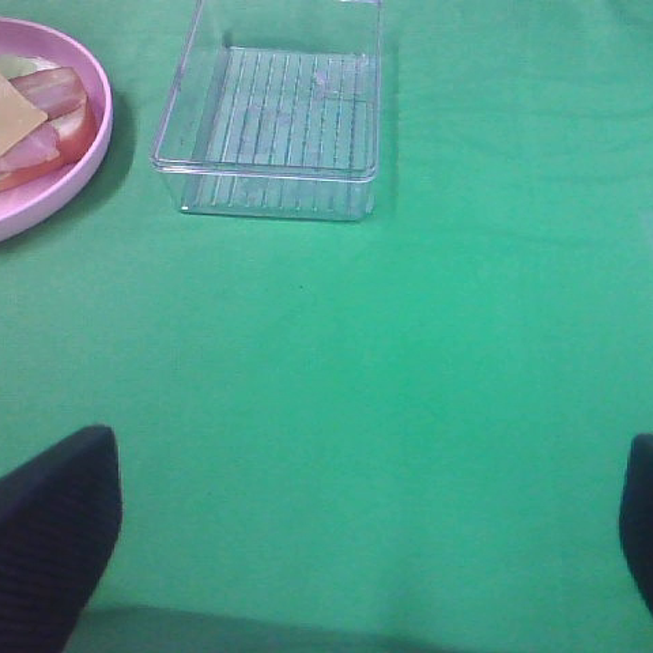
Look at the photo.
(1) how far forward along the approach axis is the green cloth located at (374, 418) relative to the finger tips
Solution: Around 0.214 meters to go.
